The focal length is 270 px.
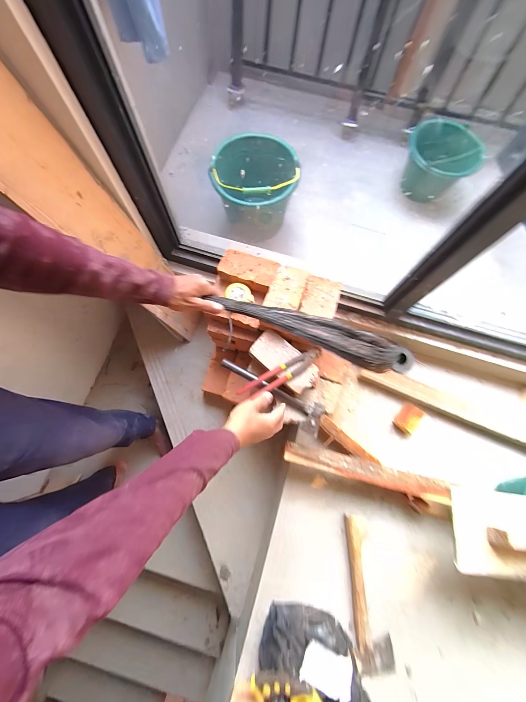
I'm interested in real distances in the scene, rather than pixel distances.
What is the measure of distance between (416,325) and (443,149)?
0.808 m

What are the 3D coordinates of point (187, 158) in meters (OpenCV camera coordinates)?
(-0.313, -0.799, 1.108)

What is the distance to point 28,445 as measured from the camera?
466 mm

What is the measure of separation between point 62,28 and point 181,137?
89.2 cm

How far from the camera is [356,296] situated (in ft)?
2.516

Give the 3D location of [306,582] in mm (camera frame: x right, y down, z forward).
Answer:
(110, 579, 667)

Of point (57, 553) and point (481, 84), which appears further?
point (481, 84)

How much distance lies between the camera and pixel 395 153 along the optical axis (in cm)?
114.8

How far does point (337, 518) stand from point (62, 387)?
98.8 cm

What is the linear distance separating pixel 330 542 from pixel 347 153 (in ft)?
4.737

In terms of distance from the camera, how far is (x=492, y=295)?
3.452 ft

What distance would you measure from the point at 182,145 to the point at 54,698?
2.483m

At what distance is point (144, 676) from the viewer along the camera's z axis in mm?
1118

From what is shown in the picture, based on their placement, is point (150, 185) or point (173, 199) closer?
point (150, 185)

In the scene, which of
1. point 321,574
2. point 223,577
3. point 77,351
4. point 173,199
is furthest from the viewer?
point 173,199

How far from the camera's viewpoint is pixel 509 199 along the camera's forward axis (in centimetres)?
38.8

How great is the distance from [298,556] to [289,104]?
1744 millimetres

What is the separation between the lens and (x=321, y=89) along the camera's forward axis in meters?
1.157

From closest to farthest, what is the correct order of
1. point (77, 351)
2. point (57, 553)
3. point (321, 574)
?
1. point (57, 553)
2. point (321, 574)
3. point (77, 351)

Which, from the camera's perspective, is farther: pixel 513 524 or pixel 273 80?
pixel 273 80

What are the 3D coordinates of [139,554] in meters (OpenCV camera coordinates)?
(-0.128, 0.210, 0.276)

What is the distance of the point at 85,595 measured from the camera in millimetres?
237

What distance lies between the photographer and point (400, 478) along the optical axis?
660 millimetres
